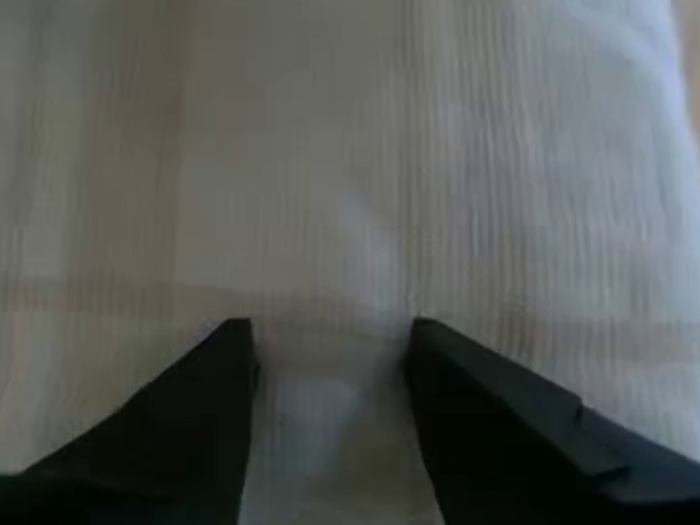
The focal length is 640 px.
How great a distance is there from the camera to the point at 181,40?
12.8 cm

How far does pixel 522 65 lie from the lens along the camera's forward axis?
13.8 centimetres

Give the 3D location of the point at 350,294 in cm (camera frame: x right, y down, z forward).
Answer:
(0.0, 0.6, 11.8)

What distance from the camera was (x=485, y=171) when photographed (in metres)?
0.130

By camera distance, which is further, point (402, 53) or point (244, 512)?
point (402, 53)

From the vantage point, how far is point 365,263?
120mm

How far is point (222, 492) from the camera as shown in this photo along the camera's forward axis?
7.8cm

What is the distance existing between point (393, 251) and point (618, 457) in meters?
0.063

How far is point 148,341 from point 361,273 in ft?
0.135

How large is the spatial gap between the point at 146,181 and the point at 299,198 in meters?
0.030

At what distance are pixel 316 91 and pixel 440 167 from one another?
29mm

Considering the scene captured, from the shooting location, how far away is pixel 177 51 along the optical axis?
0.127 m

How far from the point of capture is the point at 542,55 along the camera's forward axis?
140 mm

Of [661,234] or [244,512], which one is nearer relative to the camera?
[244,512]

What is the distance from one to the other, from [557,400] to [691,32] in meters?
0.117

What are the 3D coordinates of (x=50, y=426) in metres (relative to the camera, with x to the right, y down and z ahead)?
(-0.051, 0.028, 0.103)

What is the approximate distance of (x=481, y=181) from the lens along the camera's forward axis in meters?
0.129

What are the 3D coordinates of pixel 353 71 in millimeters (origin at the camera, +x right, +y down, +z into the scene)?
(0, -40, 132)

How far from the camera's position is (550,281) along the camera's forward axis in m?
0.126

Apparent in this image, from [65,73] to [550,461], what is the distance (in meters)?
0.112
